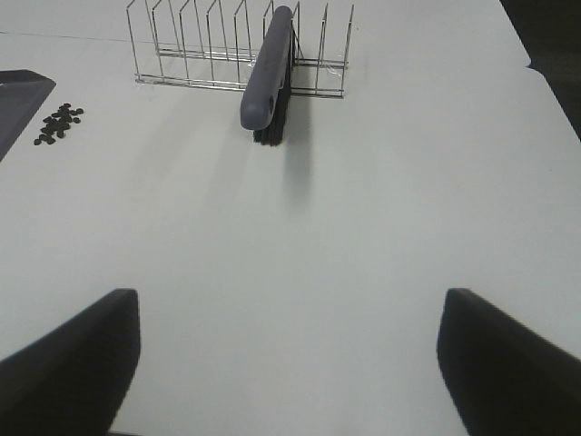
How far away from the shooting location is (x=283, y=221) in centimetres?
47.3

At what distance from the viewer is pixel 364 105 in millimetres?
619

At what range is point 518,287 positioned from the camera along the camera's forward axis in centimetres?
42.3

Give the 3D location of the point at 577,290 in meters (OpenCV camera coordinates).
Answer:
(0.265, 0.081, 0.424)

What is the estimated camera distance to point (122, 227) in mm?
462

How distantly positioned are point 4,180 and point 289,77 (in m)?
0.370

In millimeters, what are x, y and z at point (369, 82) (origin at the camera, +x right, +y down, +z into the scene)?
(113, -174, 659)

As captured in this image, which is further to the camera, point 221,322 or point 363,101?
point 363,101

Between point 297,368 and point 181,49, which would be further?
point 181,49

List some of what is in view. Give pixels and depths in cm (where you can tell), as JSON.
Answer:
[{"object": "brush", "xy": [270, 76], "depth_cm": 43.3}, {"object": "wire rack", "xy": [219, 46]}]

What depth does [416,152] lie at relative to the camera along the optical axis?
55.4 centimetres

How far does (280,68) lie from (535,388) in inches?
16.76

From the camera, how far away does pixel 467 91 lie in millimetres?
646

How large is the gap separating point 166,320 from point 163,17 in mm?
572

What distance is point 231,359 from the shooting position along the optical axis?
1.212 feet

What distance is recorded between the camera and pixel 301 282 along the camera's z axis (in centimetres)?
42.1

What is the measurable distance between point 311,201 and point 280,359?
0.180 meters

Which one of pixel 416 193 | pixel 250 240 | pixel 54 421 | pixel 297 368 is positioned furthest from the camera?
pixel 416 193
